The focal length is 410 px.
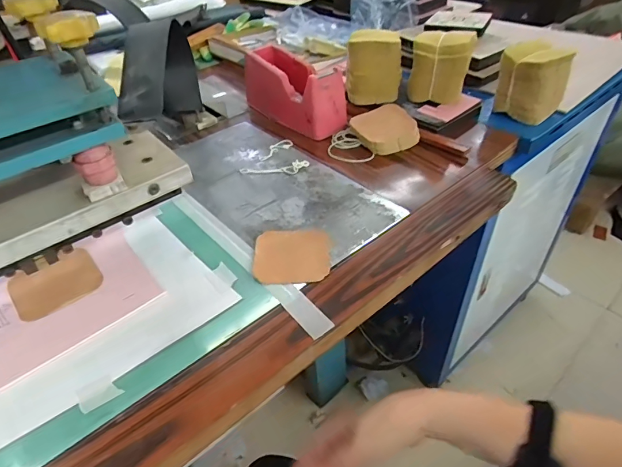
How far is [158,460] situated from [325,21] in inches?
32.64

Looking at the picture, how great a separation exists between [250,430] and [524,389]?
35.08 inches

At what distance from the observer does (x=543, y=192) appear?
1.016 m

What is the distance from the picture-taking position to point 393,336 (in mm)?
1021

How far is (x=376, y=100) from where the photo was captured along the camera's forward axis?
2.159 feet

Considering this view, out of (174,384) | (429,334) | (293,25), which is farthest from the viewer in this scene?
(429,334)

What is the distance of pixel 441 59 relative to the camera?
1.921ft

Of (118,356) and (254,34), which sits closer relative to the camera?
(118,356)

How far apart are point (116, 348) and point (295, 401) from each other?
84.2 cm

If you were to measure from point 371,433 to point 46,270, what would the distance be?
1.224 feet

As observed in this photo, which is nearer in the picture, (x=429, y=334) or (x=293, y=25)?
(x=293, y=25)

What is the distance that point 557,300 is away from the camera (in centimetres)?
135.2

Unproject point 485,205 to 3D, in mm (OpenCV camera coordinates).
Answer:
(216, -35, 512)

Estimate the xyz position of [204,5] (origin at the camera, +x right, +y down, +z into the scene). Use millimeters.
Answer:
(-269, -577, 1049)

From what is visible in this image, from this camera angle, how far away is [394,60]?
2.042 ft

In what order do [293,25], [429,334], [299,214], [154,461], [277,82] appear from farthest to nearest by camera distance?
1. [429,334]
2. [293,25]
3. [277,82]
4. [299,214]
5. [154,461]

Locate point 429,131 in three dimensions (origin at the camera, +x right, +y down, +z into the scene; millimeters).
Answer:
(175, -150, 609)

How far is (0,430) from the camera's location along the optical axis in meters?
0.316

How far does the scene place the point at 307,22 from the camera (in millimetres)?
881

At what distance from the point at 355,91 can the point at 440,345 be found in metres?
0.668

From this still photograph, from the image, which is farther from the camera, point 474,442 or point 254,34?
point 254,34

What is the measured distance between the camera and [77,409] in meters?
0.329

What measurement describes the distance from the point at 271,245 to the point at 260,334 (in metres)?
0.108
